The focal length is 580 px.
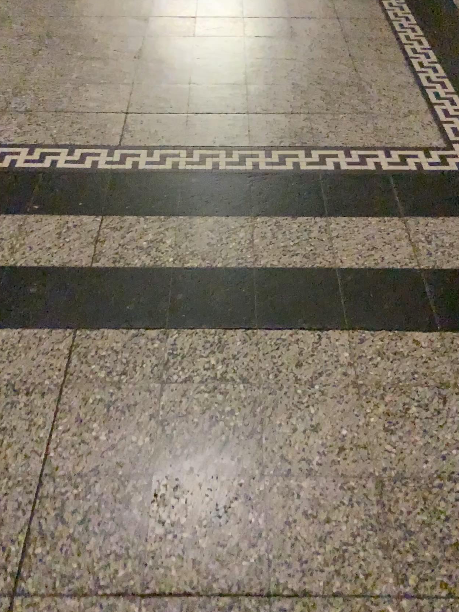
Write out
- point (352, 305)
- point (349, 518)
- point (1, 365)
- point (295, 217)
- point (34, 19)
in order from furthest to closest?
point (34, 19)
point (295, 217)
point (352, 305)
point (1, 365)
point (349, 518)

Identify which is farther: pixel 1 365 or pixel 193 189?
pixel 193 189

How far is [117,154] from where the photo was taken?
1.77 meters

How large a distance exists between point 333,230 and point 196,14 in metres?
1.54

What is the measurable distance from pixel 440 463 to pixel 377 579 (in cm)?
25

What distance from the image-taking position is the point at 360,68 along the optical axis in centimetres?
219

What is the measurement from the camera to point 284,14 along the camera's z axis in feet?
8.39

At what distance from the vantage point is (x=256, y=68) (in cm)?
218

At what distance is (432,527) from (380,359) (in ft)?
1.18

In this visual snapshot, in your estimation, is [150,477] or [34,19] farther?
[34,19]

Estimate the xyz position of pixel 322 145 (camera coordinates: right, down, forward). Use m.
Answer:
(0.29, -0.50, 1.81)

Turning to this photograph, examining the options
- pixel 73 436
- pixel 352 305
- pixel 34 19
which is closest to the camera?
pixel 73 436

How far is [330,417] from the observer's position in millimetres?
1138

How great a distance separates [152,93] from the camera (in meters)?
2.04

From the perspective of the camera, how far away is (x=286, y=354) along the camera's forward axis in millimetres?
1244

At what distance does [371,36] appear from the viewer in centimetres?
240

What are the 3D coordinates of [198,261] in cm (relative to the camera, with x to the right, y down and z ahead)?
(-8, -11, 145)

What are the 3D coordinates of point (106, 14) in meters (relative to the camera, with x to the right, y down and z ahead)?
(-0.54, -1.27, 2.53)

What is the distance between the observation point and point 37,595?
91 centimetres

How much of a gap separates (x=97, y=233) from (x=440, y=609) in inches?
44.0

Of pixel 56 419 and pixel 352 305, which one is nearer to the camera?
pixel 56 419

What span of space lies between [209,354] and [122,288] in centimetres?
29

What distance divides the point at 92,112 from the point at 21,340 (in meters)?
0.99
